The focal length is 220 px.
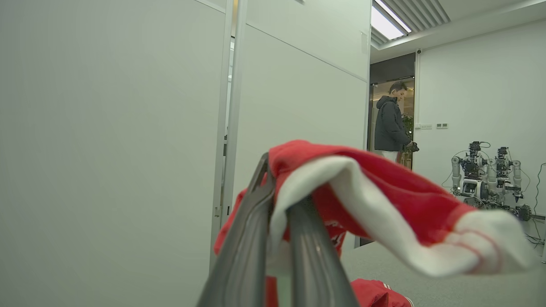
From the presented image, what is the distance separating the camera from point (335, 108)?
1.22m

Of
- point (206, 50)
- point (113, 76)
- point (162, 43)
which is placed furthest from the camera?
point (206, 50)

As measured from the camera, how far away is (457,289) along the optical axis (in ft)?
1.92

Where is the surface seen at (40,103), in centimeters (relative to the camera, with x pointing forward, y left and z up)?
(48.5, 55.3, 11.9)

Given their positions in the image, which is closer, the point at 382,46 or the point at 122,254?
the point at 122,254

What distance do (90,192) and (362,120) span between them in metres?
1.39

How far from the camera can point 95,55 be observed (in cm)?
54.7

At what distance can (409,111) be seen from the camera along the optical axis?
3746 millimetres

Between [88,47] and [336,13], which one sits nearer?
[88,47]

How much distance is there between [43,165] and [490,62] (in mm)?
4541

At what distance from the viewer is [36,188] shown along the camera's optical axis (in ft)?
1.62

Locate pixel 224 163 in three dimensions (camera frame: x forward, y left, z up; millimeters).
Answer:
(821, 181, -39)

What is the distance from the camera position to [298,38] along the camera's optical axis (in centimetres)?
102.8

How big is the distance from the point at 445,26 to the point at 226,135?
3.76 meters

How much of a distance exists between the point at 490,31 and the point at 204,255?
173.26 inches

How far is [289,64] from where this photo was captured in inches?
39.26

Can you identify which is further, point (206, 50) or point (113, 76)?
point (206, 50)

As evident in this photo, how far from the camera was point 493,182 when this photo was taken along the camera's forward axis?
7.614 feet

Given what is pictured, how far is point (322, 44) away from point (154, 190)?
1.04m

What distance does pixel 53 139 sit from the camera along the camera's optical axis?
508mm

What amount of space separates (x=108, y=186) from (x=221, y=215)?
1.243ft

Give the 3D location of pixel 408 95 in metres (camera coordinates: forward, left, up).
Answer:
(3.767, -2.369, 1.012)

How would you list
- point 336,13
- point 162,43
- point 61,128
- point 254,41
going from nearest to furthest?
point 61,128 < point 162,43 < point 254,41 < point 336,13
